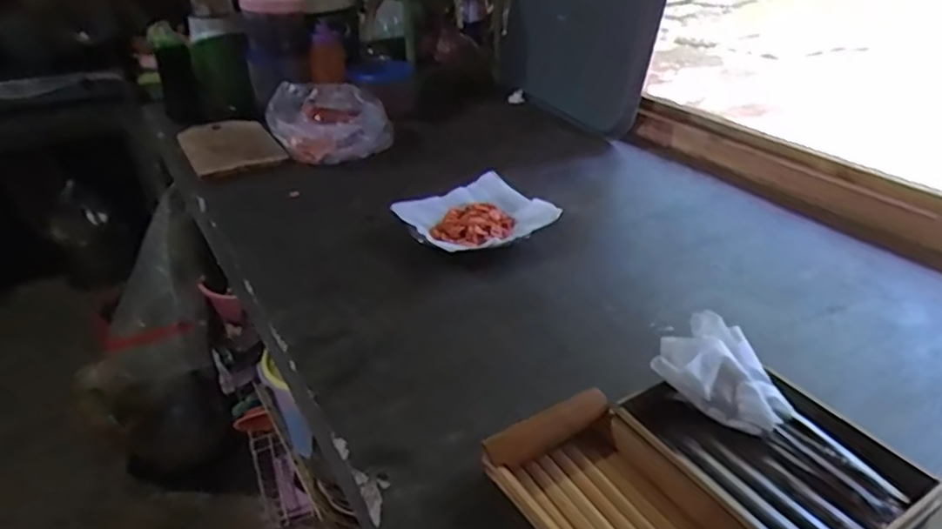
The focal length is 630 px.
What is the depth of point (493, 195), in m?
0.892
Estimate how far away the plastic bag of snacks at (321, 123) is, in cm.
119.2
